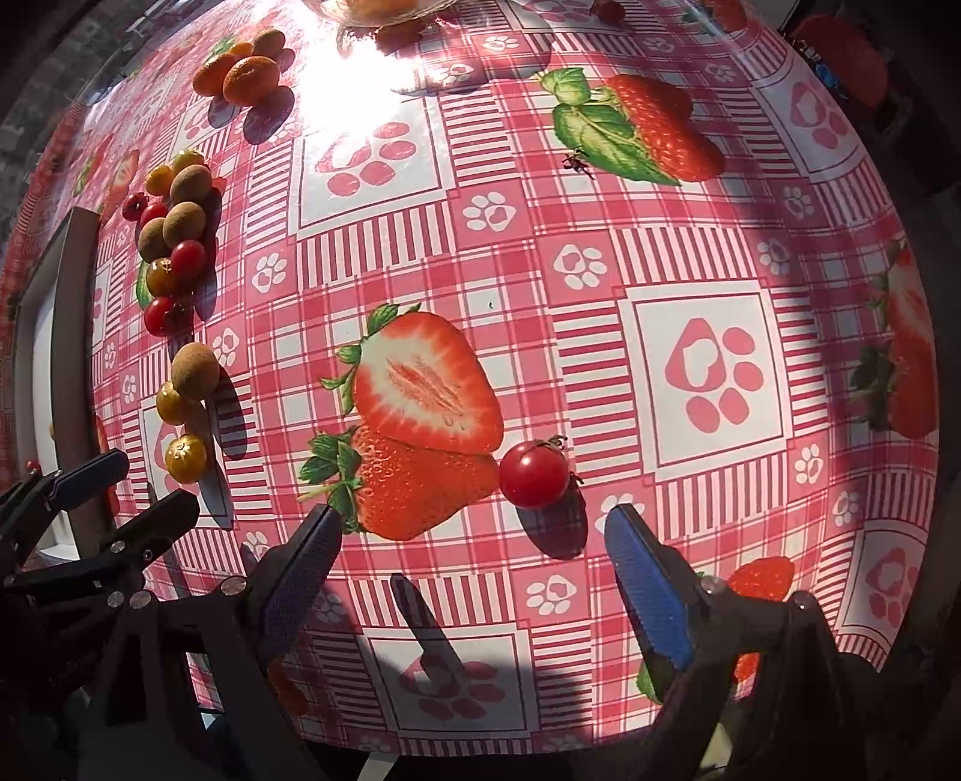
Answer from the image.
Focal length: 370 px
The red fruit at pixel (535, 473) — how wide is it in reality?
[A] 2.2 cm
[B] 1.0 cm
[A] 2.2 cm
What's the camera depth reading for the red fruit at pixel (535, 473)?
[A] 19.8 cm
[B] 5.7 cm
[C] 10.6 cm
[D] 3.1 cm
[C] 10.6 cm
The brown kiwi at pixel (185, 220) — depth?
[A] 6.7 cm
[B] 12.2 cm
[B] 12.2 cm
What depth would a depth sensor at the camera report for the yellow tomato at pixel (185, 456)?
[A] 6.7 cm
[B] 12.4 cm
[B] 12.4 cm
